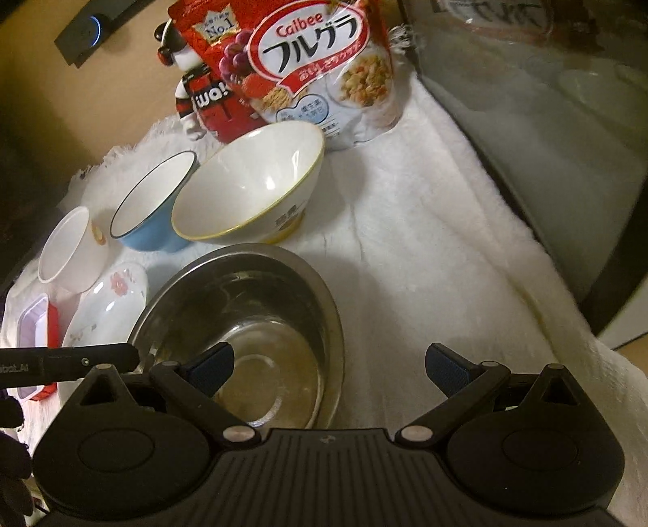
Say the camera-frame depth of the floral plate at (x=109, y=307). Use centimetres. It's about 30.9 centimetres away.
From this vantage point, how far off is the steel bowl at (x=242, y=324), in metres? It's roughly 0.206 metres from the lens.
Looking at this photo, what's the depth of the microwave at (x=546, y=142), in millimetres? Somewhere near 113 millimetres.
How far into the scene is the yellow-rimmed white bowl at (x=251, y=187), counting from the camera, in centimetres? Looks like 31.4 centimetres.
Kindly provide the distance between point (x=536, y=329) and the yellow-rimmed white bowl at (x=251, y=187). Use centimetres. Around 29.3 centimetres.
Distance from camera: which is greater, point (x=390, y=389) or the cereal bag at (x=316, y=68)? The cereal bag at (x=316, y=68), I'd say.
